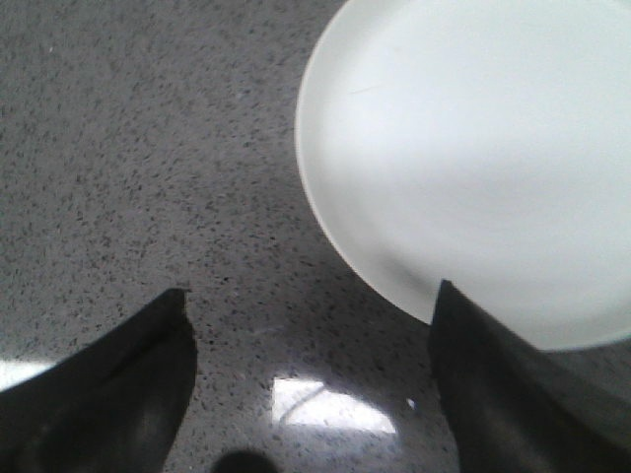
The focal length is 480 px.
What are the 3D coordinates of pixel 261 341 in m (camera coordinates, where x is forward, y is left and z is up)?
(0.227, 0.026, -0.059)

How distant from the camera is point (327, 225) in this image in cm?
21.4

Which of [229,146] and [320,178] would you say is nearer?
[320,178]

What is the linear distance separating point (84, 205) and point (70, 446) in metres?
0.22

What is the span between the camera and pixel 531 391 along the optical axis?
7.5cm

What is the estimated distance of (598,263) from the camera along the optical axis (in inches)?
7.99

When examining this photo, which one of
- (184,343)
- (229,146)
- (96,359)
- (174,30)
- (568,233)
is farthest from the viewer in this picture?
(174,30)

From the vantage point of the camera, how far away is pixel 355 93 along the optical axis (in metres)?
0.24

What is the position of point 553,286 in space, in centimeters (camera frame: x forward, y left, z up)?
(20.4, -9.9, -3.0)

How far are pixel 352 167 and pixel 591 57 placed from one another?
0.12 m

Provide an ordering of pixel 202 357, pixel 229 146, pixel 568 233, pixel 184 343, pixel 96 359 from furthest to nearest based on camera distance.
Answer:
pixel 229 146, pixel 202 357, pixel 568 233, pixel 184 343, pixel 96 359

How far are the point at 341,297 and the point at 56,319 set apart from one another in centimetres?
14.9

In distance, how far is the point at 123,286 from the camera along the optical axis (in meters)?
0.25

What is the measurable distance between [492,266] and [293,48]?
152 millimetres

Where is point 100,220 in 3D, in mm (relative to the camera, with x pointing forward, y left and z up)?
(260, 116, -3)

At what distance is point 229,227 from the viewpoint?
0.24m

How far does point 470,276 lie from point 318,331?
72 mm

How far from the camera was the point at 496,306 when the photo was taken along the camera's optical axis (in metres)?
0.20

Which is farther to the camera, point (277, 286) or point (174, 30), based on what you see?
point (174, 30)

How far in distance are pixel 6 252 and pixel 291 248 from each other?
16.2 cm

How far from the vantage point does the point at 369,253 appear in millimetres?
216

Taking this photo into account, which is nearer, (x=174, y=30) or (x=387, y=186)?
(x=387, y=186)

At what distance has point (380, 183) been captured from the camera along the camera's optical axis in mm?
232
